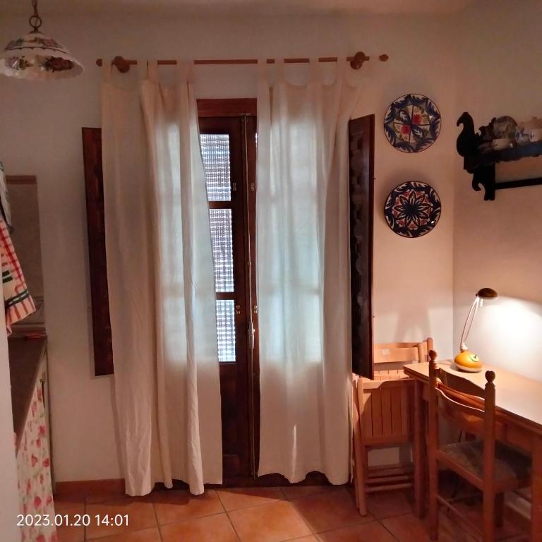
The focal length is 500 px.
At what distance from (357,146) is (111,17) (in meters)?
1.41

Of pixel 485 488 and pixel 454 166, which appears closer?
pixel 485 488

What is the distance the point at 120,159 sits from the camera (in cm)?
249

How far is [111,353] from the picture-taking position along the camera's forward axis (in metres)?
2.65

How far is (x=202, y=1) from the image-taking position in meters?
2.44

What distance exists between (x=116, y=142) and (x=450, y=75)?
1.80 metres

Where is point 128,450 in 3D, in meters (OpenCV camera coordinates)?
(-0.74, 0.94, 2.63)

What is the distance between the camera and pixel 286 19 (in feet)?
8.63

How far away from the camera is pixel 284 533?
246 centimetres

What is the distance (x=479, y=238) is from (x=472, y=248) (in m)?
0.07

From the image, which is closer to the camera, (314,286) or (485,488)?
(485,488)

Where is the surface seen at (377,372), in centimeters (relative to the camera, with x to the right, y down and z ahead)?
(60, 57, 284)

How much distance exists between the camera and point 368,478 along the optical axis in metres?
2.71

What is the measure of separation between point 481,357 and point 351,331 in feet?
2.26

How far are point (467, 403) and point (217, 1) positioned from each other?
2.17 m

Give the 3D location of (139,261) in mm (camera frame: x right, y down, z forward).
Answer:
(-662, -48, 2539)

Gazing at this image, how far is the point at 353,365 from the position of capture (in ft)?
8.82

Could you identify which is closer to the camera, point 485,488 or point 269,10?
point 485,488

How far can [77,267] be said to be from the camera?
8.78ft

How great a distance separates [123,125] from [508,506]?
2657 mm

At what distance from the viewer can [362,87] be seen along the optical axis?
99.6 inches
